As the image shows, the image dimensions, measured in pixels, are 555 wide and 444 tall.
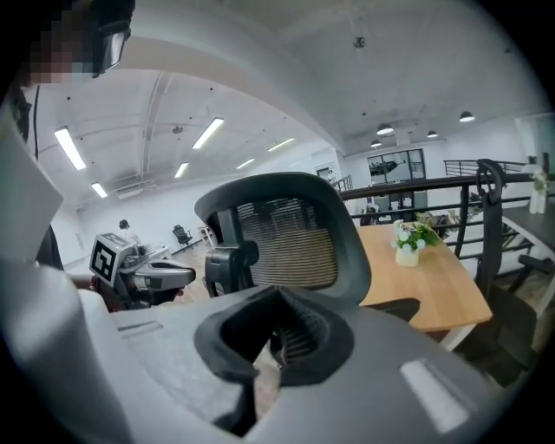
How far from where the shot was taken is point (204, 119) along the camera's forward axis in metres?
2.735

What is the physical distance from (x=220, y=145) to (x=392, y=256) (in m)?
5.749

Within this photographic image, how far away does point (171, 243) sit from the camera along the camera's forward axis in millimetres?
4502

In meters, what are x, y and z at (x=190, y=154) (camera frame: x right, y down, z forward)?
(-3.372, -2.558, 4.167)

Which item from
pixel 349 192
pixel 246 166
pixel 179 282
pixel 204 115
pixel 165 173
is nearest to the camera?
pixel 179 282

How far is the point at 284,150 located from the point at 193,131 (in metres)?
3.711

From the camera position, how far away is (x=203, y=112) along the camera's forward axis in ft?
8.061

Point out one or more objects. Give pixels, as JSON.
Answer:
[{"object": "tabletop", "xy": [424, 278]}, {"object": "office chair", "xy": [295, 243]}]

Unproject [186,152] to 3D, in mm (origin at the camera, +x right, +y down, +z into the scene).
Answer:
(-3341, -2534, 3902)

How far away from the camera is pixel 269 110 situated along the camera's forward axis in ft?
10.832

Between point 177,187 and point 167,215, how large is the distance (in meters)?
1.260

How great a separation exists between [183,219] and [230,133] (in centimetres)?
398.0

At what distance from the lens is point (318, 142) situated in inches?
190.13

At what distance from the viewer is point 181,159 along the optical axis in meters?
4.171

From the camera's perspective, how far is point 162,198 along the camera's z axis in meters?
4.292

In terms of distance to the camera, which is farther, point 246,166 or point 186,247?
point 246,166

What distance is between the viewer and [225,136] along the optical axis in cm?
397.0
